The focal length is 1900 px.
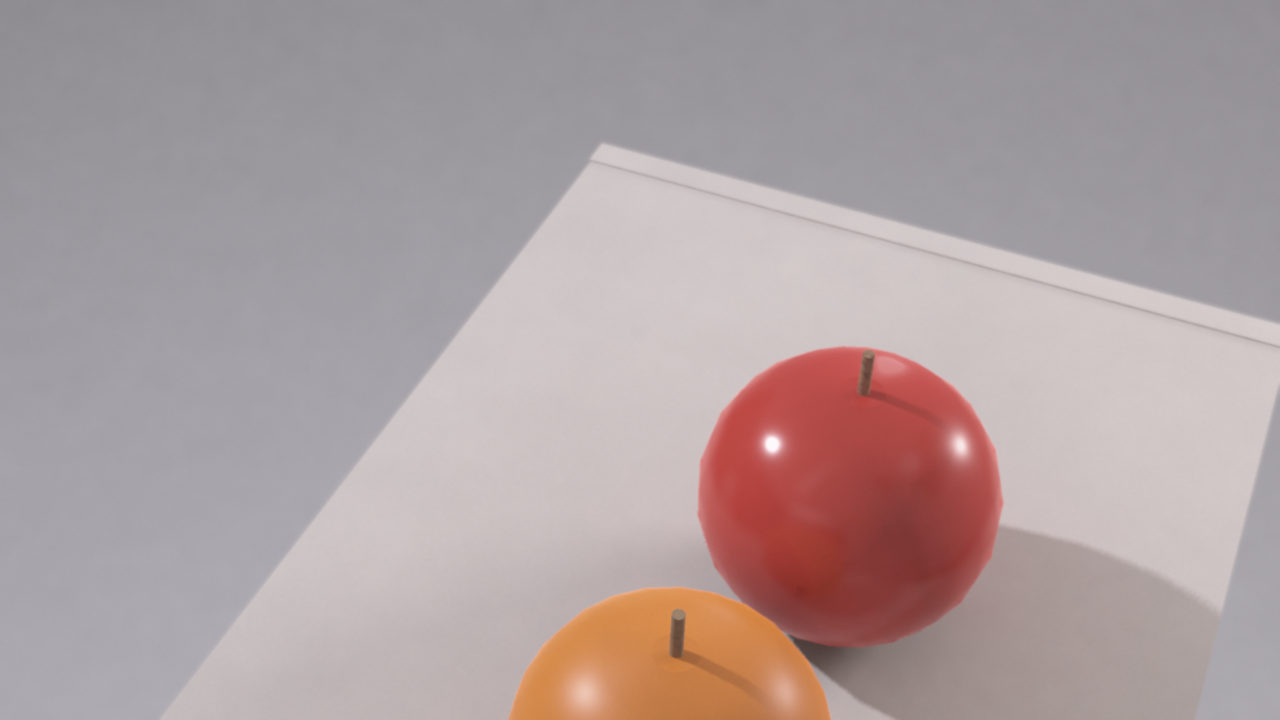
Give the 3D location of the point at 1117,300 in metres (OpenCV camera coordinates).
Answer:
(0.125, -0.016, 0.498)

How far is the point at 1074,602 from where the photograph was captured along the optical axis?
1.374 ft

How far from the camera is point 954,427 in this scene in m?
0.381

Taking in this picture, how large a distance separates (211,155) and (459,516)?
220.5 cm

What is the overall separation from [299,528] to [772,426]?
5.625ft

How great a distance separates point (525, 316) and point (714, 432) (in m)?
0.105

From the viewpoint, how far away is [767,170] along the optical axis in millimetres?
2561

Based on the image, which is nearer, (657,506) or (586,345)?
(657,506)

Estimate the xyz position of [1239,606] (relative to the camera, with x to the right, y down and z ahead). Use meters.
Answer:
(0.629, 0.259, 1.995)

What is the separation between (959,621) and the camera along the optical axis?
41.4 cm

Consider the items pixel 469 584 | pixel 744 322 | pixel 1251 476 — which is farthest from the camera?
pixel 744 322

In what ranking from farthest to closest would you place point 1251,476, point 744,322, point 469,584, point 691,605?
point 744,322
point 1251,476
point 469,584
point 691,605

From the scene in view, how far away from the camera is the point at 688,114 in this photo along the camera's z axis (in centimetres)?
265.7

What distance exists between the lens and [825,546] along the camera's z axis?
0.371 metres

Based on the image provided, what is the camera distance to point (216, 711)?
0.390 metres

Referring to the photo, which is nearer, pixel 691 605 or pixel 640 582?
pixel 691 605

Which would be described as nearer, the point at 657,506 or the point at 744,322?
the point at 657,506

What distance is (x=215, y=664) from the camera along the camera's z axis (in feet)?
1.308

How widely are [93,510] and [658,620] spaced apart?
5.958 feet

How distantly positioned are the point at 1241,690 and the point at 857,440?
1.667 meters

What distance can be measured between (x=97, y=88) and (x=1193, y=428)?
7.901 ft

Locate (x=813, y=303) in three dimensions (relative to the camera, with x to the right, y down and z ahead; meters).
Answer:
(0.045, -0.015, 0.494)

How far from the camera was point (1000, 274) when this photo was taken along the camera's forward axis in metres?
0.506
